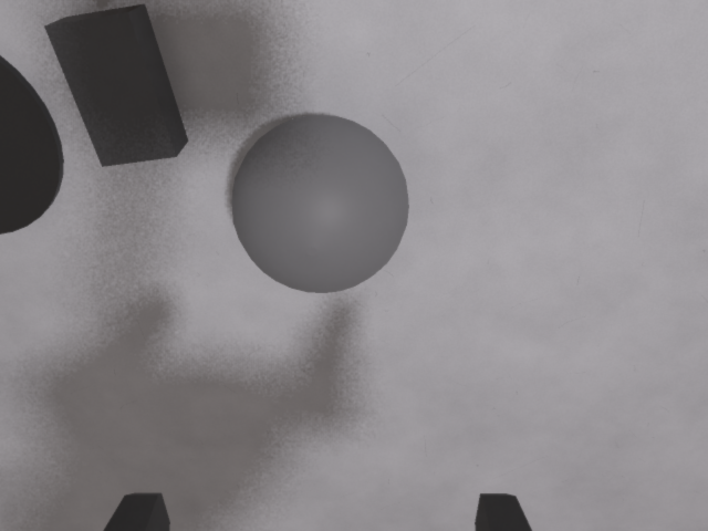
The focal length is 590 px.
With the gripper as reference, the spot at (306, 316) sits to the left.
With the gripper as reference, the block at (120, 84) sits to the left.
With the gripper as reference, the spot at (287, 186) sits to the left.
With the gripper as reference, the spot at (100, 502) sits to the left.
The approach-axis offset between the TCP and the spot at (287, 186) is 10.3 centimeters.
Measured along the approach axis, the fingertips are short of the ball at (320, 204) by 9.9 centimeters.
